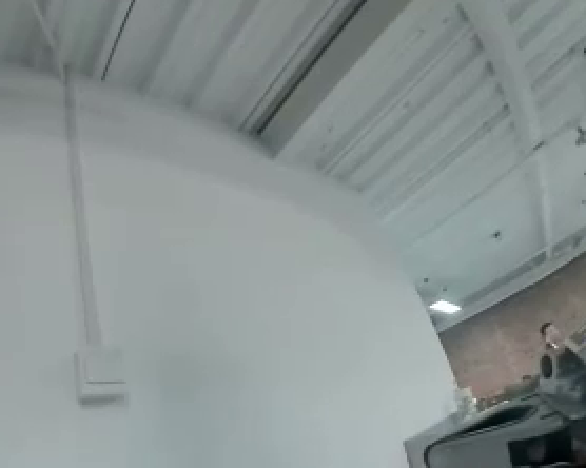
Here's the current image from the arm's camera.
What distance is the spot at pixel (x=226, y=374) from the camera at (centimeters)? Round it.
Its depth is about 65cm.
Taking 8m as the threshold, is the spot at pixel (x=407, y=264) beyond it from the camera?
no
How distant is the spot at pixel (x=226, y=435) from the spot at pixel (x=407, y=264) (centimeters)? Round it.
Around 394cm.
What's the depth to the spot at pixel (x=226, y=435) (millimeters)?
I'd say 546mm.
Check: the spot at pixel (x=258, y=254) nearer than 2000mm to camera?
yes
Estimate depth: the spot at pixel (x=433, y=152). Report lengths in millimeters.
Maybe 2603mm.
